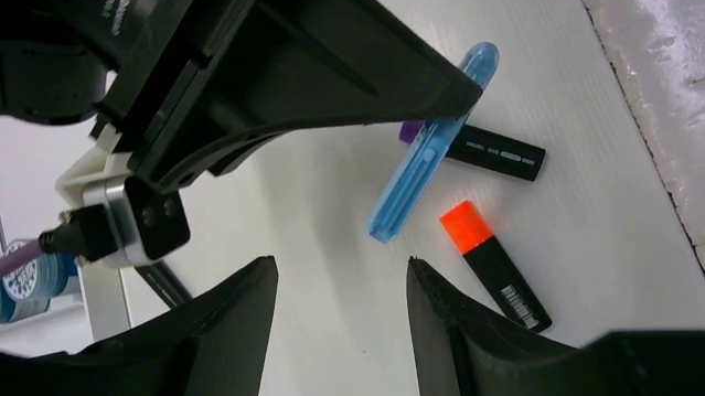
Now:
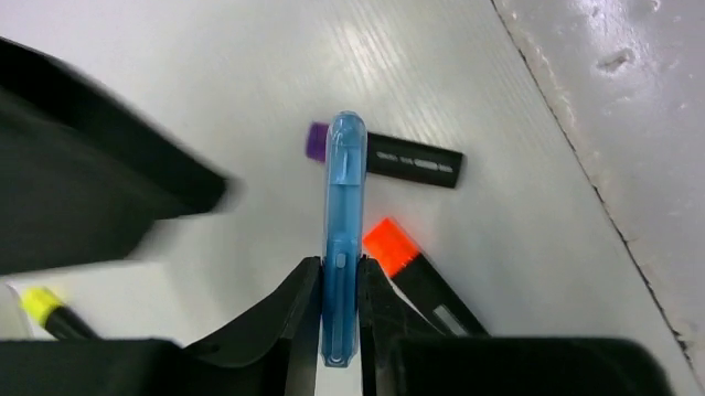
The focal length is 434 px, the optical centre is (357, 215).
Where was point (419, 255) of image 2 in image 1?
[493, 237]
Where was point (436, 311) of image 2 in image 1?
[503, 291]
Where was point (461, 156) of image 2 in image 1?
[544, 151]
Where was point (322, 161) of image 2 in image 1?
[413, 144]
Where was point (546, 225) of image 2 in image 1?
[617, 223]
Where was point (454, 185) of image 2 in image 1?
[533, 178]
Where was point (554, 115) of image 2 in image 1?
[636, 123]
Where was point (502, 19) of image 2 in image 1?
[598, 33]
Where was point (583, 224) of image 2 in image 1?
[652, 225]
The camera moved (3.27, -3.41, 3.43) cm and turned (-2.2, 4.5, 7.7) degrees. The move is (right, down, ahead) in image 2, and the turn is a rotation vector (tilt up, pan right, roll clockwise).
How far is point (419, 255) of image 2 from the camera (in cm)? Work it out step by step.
Match in image 1: (493, 237)
Lens distortion: small
Without the rotation = (493, 237) rotated by (2.2, -4.5, -7.7) degrees = (457, 204)
Disparity in y = 204 - 255 = -51 px
Pixels from centre = 204 - 215 = -11 px
Depth = (focal length × move down - pixels from centre × move ahead) / disparity = (434 × (-3.41) - (-11) × 3.43) / (-51) = (-1479.94 - (-37.73)) / (-51) = -1442.21 / (-51) = 28.3 cm
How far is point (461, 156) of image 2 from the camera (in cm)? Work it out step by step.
Match in image 1: (544, 151)
Lens distortion: small
Without the rotation = (544, 151) rotated by (2.2, -4.5, -7.7) degrees = (495, 114)
Disparity in y = 114 - 156 = -42 px
Pixels from centre = 114 - 215 = -101 px
Depth = (focal length × move down - pixels from centre × move ahead) / disparity = (434 × (-3.41) - (-101) × 3.43) / (-42) = (-1479.94 - (-346.43)) / (-42) = -1133.51 / (-42) = 27.0 cm
